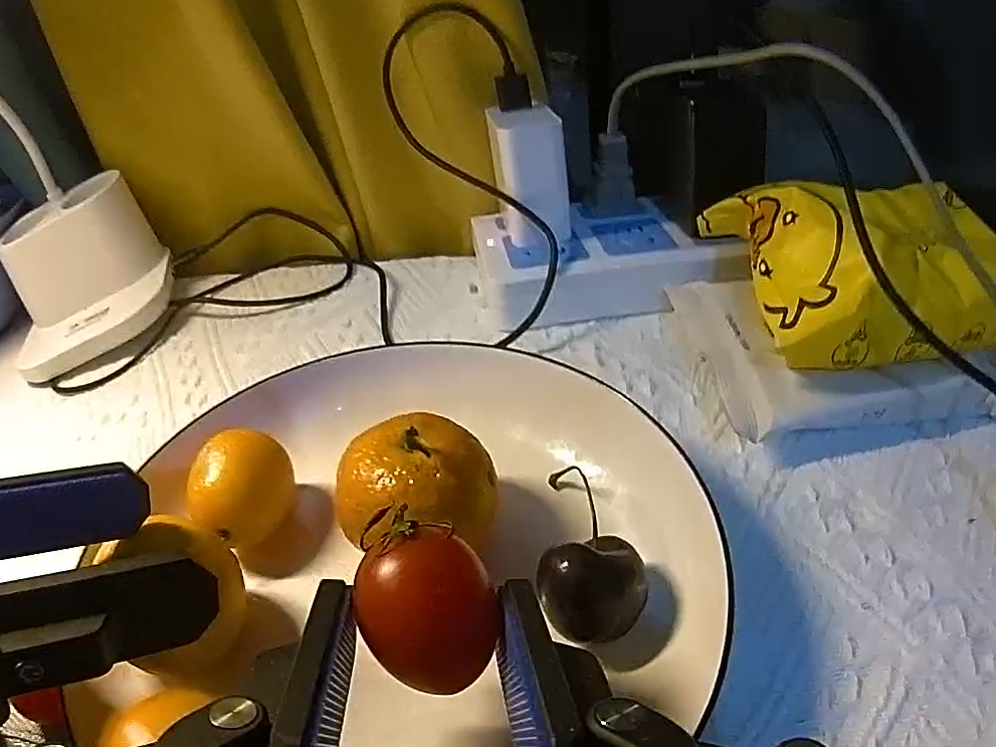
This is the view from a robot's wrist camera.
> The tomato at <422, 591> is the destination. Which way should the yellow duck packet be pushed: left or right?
left
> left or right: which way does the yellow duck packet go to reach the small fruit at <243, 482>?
left
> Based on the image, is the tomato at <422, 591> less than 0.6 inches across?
nope
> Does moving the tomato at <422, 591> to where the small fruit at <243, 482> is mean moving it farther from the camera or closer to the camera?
farther
